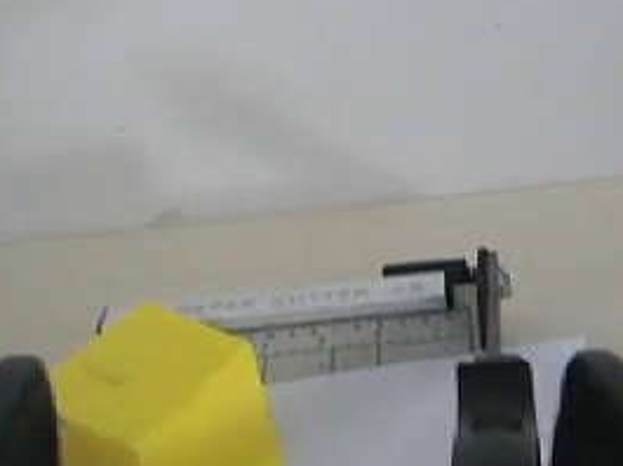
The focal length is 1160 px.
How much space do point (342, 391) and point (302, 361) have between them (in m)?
0.030

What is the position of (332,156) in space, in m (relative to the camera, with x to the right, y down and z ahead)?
(0.012, -0.044, 0.666)

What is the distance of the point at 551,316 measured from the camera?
563mm

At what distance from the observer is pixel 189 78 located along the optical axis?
2.125 feet

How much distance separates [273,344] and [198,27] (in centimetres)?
19.7

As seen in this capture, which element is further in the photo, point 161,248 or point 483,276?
point 161,248

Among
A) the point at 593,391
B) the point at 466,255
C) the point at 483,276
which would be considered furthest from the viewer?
the point at 466,255

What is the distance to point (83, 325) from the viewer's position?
63.4 cm

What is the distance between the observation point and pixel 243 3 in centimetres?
61.8

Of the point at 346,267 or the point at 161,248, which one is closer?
the point at 346,267

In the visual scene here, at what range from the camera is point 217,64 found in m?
0.641

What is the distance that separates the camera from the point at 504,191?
2.178ft

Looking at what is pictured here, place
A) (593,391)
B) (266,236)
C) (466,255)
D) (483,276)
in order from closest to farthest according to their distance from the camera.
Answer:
(593,391) → (483,276) → (466,255) → (266,236)

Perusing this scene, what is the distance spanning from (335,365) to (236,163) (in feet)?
0.668

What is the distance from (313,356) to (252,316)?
0.039m

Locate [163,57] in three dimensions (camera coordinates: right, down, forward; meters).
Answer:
(-0.083, -0.098, 0.642)

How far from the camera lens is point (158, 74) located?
2.125 feet

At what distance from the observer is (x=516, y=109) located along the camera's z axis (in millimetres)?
636

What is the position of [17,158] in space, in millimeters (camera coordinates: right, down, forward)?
(-175, -44, 691)

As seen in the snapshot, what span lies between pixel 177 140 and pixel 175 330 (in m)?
0.249

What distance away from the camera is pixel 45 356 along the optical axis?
61.8 centimetres

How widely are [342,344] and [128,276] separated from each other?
194 mm
